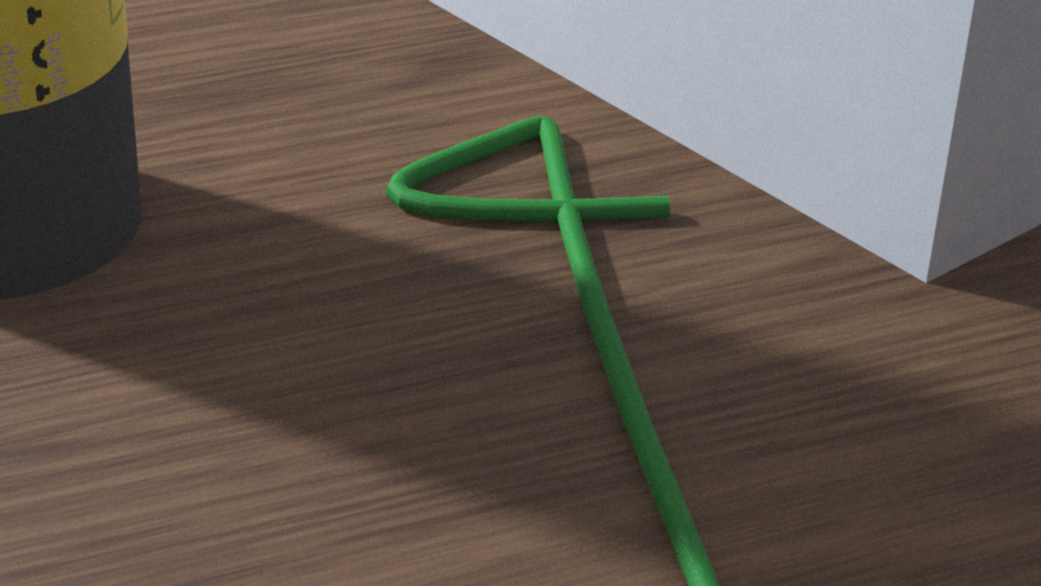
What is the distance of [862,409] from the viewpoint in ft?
1.217

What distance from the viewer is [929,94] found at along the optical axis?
389mm

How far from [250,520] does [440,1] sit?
0.200 metres

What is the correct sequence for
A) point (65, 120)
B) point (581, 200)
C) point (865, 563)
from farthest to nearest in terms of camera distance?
point (581, 200), point (65, 120), point (865, 563)

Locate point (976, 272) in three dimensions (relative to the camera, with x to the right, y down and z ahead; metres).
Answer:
(0.092, -0.004, 0.411)

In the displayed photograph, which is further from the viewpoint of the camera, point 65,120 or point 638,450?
point 65,120

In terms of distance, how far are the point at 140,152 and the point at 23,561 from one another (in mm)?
134

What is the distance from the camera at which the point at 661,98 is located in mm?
451

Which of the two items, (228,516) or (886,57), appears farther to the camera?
(886,57)

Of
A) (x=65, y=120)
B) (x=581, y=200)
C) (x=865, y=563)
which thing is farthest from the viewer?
(x=581, y=200)

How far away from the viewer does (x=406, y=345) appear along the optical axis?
0.383 m

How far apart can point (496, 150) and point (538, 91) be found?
0.105ft

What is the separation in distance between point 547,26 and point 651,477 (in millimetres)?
159

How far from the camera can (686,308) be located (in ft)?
1.301

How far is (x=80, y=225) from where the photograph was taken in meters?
0.393

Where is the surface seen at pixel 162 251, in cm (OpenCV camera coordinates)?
(-7.2, -0.8, 40.8)

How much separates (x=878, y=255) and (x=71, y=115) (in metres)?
0.163

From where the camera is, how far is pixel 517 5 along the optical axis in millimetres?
480

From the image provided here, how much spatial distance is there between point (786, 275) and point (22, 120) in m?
0.152

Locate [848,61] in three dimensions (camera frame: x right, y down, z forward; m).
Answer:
(0.065, -0.046, 0.403)

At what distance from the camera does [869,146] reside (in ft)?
1.333

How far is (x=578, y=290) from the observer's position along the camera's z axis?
0.397 metres
